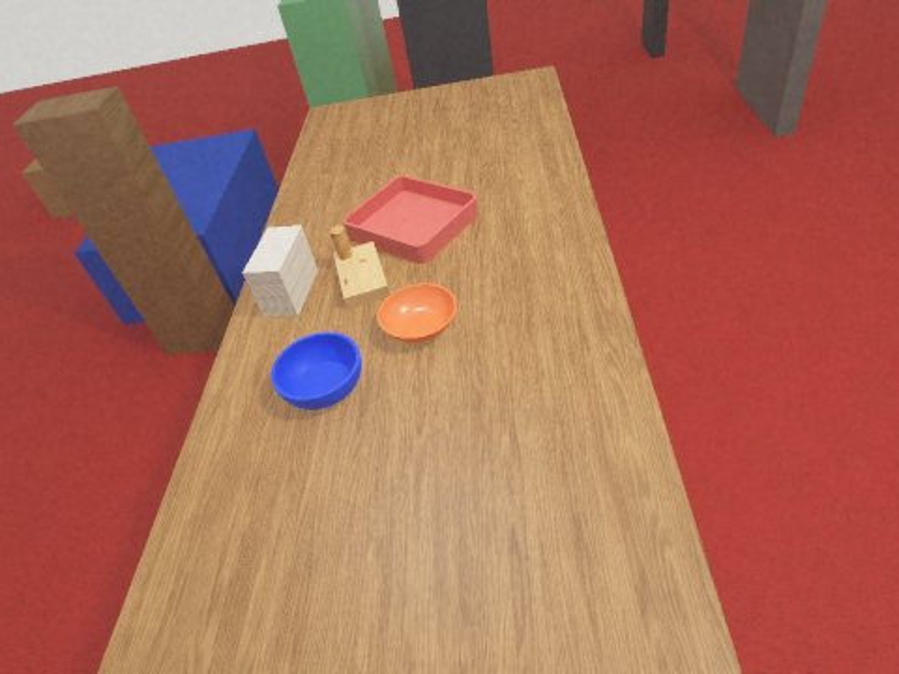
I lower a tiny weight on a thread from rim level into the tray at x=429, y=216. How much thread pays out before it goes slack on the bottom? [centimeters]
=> 3 cm
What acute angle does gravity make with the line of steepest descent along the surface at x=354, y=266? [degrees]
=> 88°
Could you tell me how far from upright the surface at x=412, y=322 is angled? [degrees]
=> 88°
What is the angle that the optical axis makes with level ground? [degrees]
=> 44°
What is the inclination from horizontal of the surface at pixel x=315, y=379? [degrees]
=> 1°
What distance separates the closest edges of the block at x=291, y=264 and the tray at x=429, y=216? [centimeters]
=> 9 cm
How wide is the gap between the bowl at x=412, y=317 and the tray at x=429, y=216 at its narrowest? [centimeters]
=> 9 cm
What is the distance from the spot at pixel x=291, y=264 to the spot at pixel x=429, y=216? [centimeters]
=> 27 cm
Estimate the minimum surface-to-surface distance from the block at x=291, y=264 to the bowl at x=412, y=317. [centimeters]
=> 14 cm
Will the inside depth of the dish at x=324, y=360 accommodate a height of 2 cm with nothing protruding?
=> yes
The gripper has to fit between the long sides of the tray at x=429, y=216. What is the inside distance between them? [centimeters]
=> 15 cm
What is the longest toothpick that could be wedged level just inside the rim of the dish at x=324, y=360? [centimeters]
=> 11 cm
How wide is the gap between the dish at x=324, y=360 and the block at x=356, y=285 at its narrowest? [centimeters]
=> 9 cm
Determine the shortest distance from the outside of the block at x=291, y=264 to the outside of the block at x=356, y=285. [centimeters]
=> 3 cm
